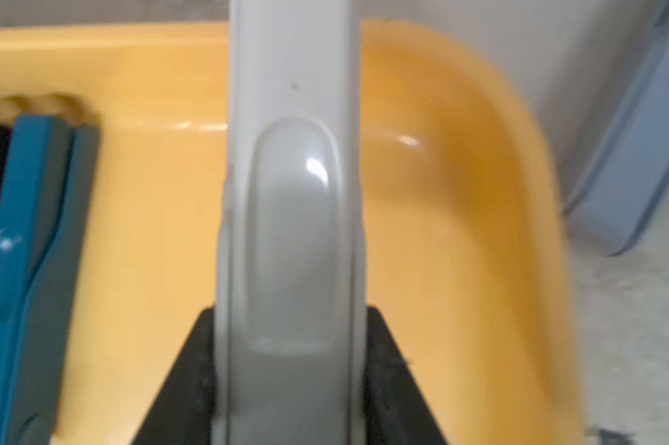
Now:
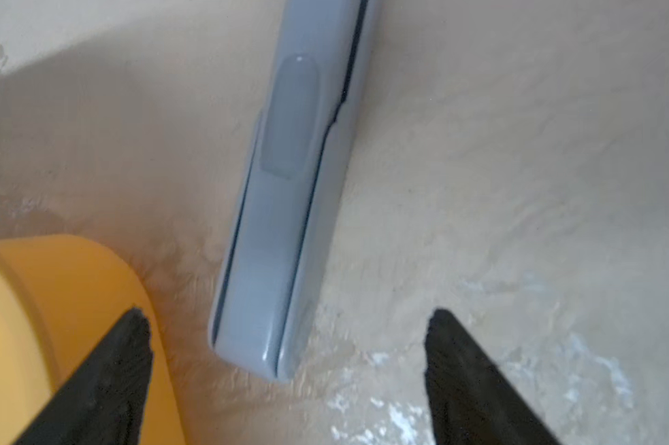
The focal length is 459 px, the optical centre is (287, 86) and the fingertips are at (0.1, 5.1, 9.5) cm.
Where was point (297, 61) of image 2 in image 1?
out of view
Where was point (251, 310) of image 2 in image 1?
[624, 190]
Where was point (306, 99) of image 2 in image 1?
out of view
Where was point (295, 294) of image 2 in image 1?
[667, 192]
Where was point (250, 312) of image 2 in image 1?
[622, 191]
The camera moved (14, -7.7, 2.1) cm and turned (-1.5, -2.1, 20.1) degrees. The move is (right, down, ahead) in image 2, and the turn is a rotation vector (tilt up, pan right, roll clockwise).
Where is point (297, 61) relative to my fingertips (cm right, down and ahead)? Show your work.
In image 1: out of view, so can't triangulate
Depth by eye ~ 14.0 cm
Right of the camera = (x - centre x) * depth / focal length = (297 - 287) * 14.0 / 459 = 0.3 cm
Down from the camera = (y - centre y) * depth / focal length = (61 - 86) * 14.0 / 459 = -0.8 cm
Offset = (right, down, depth) - fingertips = (0.3, -0.8, 14.0) - (0.1, 5.1, 9.5) = (0.2, -5.9, 4.5) cm
Between the fingers? no
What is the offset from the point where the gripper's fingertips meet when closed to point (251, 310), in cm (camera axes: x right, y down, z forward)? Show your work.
In image 1: (624, 190)
Lens distortion: small
Without the rotation = (624, 190) rotated by (1.5, 2.1, -20.1) degrees = (663, 52)
Shift in x = 663 - 251 = 412 px
Pixels from centre = 663 - 287 = 376 px
Depth = (focal length * move right - pixels from centre * move ahead) / shift = (459 * 14 - 376 * 2.1) / 412 = (6426 - 789.6) / 412 = 5636.4 / 412 = 13.7 cm
Right of the camera ~ -1.1 cm
Down from the camera ~ 6.3 cm
Offset = (right, down, depth) - fingertips = (-1.1, 6.3, 13.7) - (0.1, 5.1, 9.5) = (-1.2, 1.2, 4.2) cm
Between the fingers? no
